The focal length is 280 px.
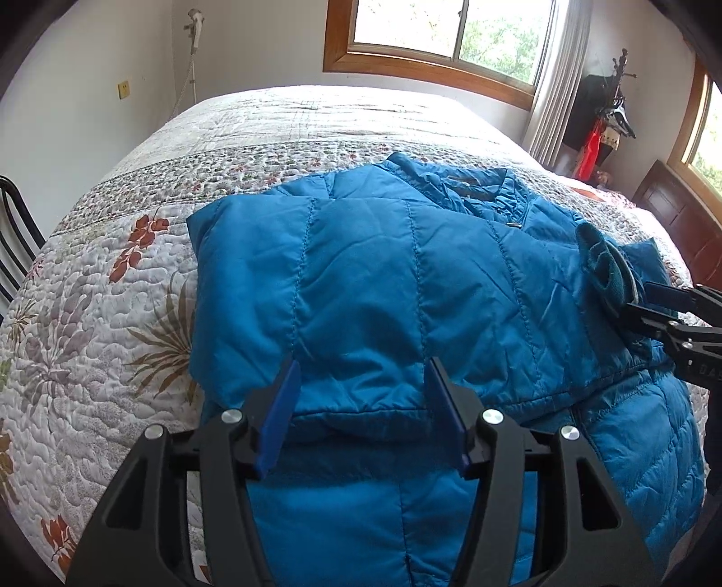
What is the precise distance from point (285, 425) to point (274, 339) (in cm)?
4.5

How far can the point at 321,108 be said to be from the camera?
0.54 m

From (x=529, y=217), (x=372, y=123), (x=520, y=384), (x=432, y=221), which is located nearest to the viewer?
(x=520, y=384)

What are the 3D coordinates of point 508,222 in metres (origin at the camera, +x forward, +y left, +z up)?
(0.263, -0.158, 0.081)

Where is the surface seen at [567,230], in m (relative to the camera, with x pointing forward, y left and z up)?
(0.264, -0.251, 0.082)

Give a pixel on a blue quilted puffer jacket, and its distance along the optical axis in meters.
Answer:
(406,289), 0.141 meters

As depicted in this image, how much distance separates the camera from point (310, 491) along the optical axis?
10.2cm

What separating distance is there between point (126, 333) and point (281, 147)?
13.03 inches

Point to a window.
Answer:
[451, 32]

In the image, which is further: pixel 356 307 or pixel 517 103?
pixel 517 103

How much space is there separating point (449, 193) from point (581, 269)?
0.15m

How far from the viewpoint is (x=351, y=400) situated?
114mm

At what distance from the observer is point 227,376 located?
11.0 cm

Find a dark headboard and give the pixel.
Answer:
(677, 216)

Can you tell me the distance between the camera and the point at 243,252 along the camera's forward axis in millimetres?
141

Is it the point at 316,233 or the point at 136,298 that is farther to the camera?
the point at 136,298

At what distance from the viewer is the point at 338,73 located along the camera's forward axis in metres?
1.25

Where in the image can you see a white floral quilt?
[90, 316]

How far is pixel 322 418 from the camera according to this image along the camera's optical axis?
10.9cm

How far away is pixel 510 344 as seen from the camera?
0.13 m

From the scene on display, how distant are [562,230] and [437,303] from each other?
250 millimetres
